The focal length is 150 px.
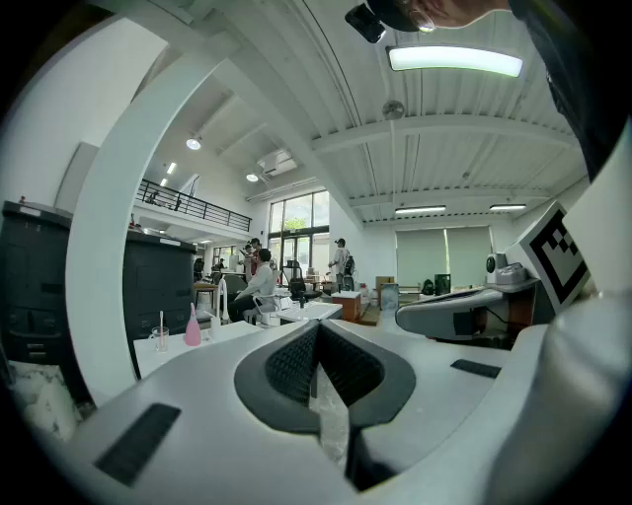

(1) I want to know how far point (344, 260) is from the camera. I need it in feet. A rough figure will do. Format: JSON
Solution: {"value_ft": 11}
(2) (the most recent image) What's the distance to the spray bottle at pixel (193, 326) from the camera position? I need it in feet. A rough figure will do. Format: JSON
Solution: {"value_ft": 2}
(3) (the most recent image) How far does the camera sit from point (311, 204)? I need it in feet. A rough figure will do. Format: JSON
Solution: {"value_ft": 21}
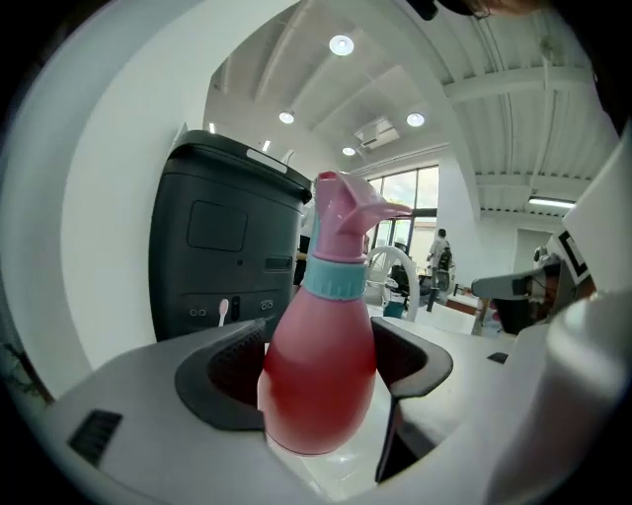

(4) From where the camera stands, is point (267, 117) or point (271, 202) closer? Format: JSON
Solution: {"value": "point (271, 202)"}
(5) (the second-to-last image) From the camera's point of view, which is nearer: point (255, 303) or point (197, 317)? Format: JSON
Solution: {"value": "point (197, 317)"}
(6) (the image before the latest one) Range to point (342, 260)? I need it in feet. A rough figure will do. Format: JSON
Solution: {"value_ft": 11}
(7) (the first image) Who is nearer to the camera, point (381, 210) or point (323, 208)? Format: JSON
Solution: {"value": "point (381, 210)"}
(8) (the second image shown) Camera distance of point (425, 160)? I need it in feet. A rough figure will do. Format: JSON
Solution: {"value_ft": 13}
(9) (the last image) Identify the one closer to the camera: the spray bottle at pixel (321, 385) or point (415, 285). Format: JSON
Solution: {"value": "spray bottle at pixel (321, 385)"}
